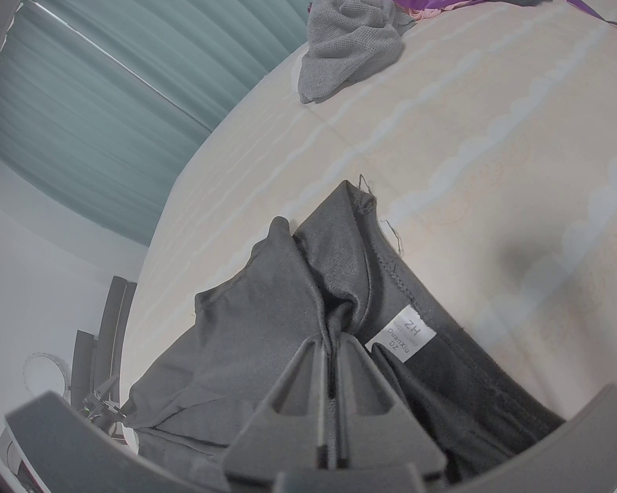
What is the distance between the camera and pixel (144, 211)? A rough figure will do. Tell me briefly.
Pixel (144, 211) is at a depth of 168 cm.
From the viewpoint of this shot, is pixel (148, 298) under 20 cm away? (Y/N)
N
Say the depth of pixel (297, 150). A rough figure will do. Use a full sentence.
The distance between the camera and pixel (297, 150) comes out to 22 cm.
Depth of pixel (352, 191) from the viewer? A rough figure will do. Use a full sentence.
From where the picture was taken, pixel (352, 191) is about 13 cm away.
